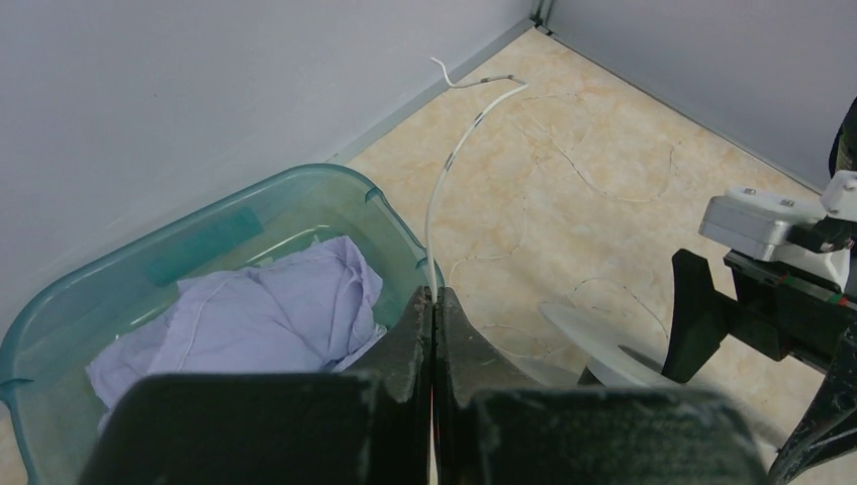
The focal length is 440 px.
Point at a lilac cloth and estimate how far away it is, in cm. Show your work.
Pixel: (278, 317)
Edge pixels: (86, 373), (379, 292)
Size in pixels = sqrt((379 - 86)^2 + (373 - 292)^2) = 304 px
Physical size: about 28.2 cm
Distance from the camera = focal length * physical size / size in pixels = 440 * 28.2 / 304 = 40.8 cm
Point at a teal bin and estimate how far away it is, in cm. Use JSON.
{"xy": [316, 202], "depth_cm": 50.8}
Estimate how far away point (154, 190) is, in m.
0.44
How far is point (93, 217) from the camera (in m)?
0.41
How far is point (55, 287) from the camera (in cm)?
39.6
